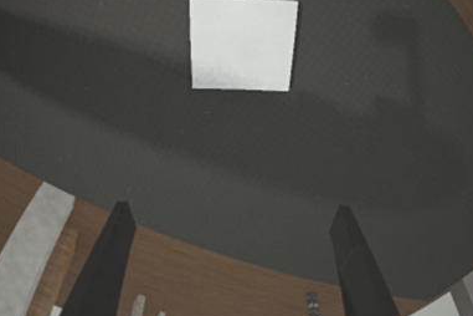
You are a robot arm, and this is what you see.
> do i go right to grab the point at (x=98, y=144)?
no
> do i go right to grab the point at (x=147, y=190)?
no
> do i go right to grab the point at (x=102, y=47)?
no
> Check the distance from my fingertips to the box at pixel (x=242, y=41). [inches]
10.7 inches
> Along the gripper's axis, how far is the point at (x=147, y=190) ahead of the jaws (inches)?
11.6 inches
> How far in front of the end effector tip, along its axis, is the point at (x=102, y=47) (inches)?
11.7 inches
